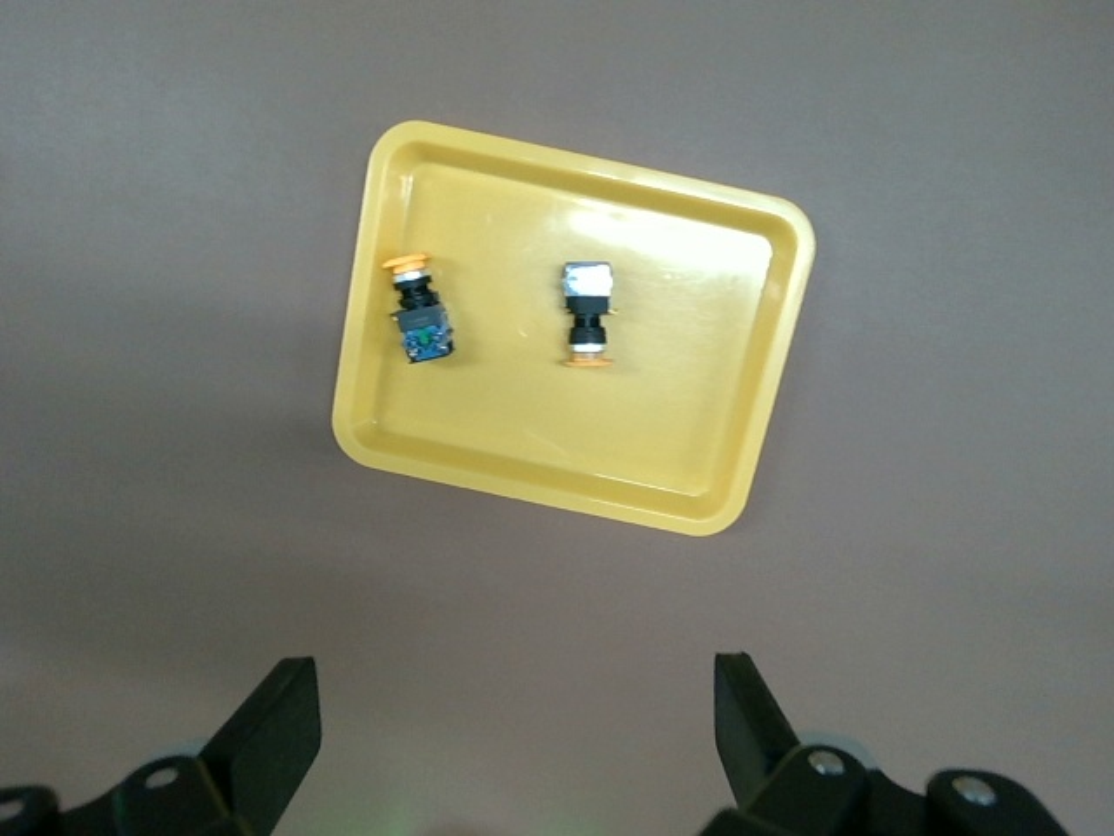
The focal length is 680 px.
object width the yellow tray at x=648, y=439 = 33 cm
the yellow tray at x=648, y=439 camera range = 55 cm
